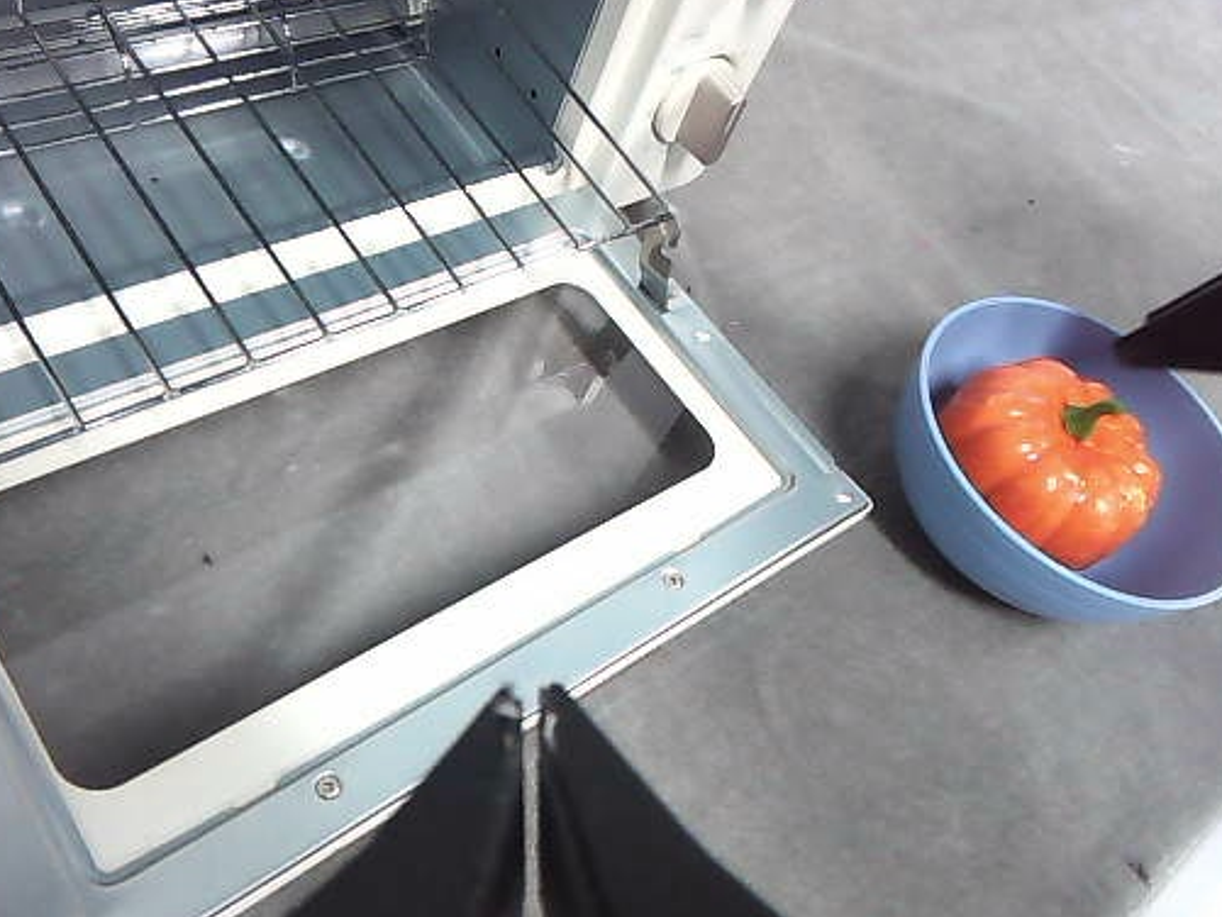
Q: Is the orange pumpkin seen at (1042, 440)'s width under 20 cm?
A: yes
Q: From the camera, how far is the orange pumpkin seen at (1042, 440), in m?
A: Maybe 0.398 m.
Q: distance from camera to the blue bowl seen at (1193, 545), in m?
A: Its depth is about 0.410 m.
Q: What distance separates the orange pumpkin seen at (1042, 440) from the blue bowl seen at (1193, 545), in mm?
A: approx 73 mm
